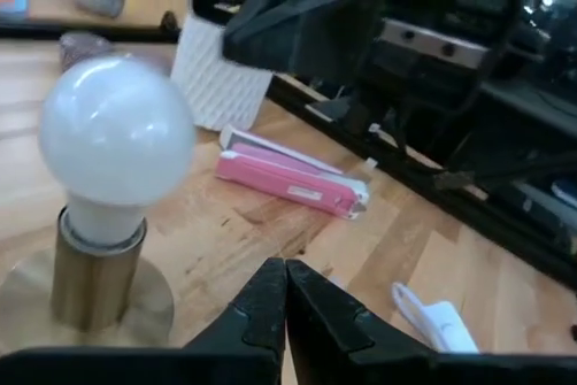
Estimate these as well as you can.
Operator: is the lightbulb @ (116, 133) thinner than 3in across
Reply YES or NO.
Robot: YES
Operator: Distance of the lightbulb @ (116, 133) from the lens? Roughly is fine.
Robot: Estimated at 13cm.
